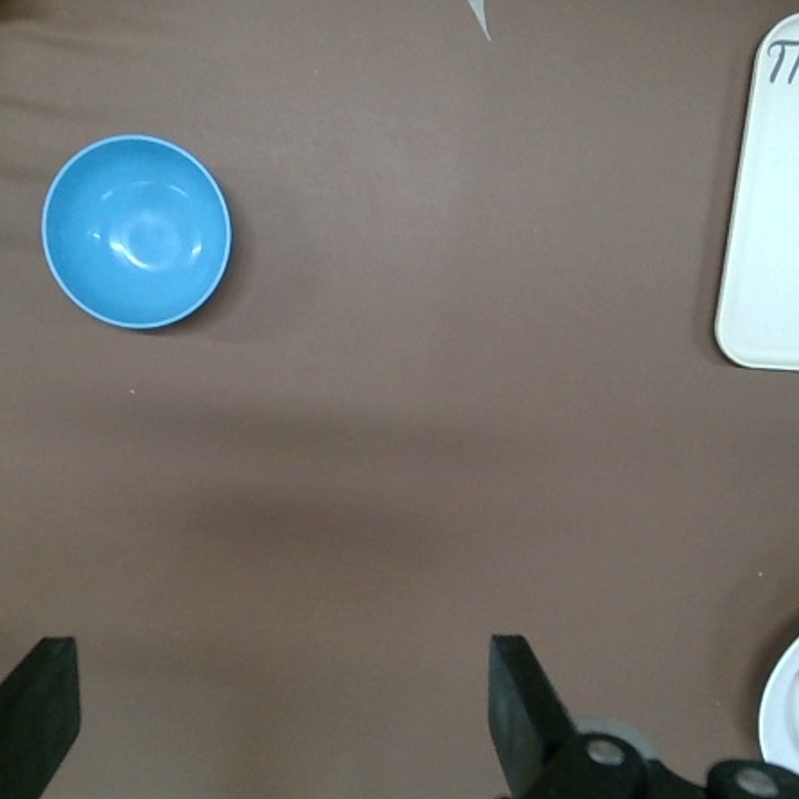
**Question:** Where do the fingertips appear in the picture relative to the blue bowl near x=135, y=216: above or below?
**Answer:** Below.

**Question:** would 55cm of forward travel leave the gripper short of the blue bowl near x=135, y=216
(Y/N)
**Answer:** N.

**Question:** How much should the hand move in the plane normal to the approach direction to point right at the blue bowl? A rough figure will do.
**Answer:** 14cm to the left, 16cm up.

